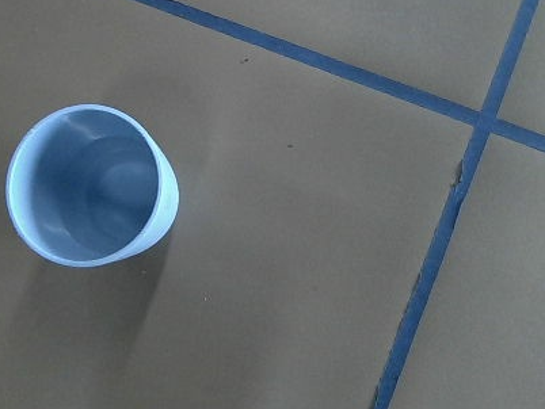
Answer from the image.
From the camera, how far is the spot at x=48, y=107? Approximately 410 mm.
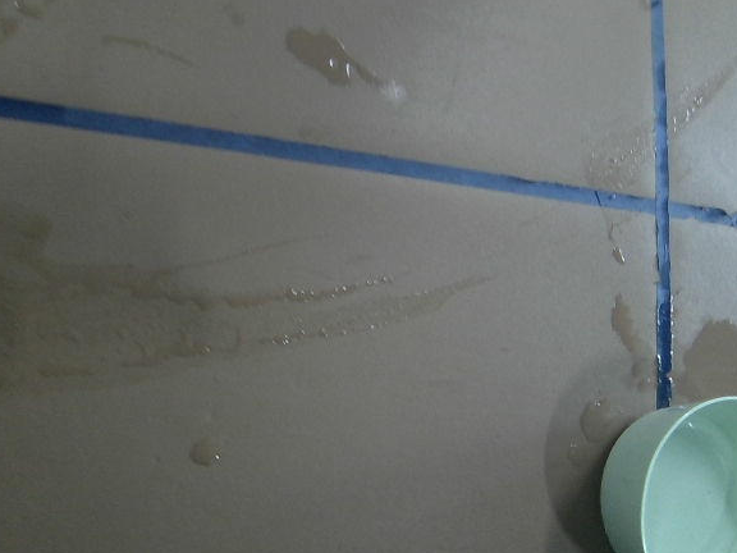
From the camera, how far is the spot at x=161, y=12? Approximately 286 mm.
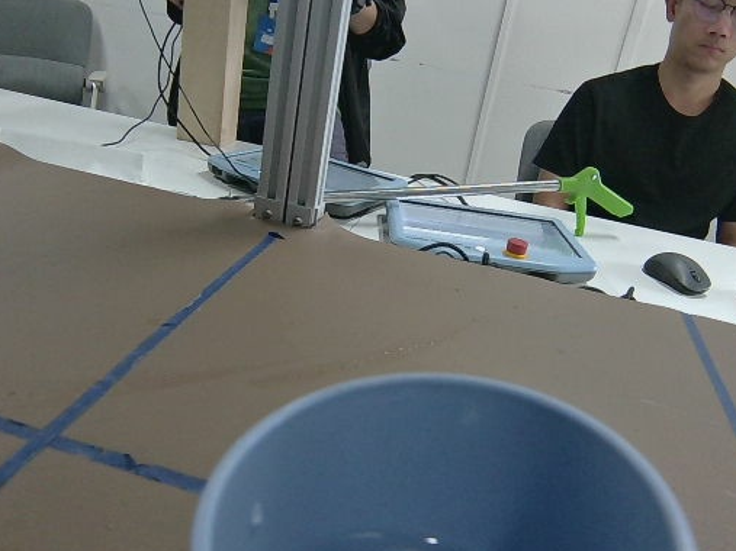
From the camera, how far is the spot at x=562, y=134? Approximately 1505 mm.
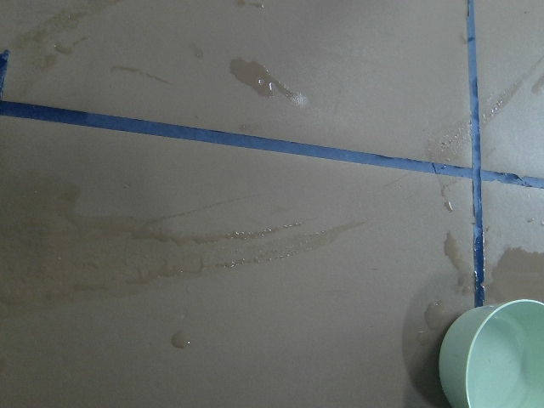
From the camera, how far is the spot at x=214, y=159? Approximately 300 mm.
